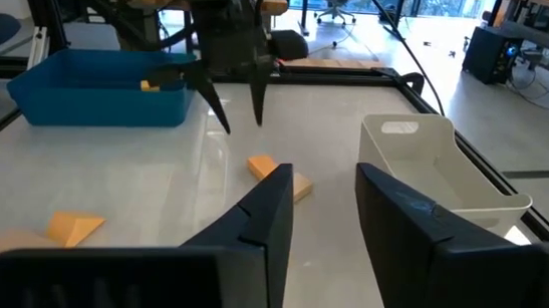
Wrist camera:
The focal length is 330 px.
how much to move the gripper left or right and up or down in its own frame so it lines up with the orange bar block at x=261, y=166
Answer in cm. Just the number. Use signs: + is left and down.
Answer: +6.5, +15.2
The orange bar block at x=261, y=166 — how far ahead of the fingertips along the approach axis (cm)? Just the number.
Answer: 30.3
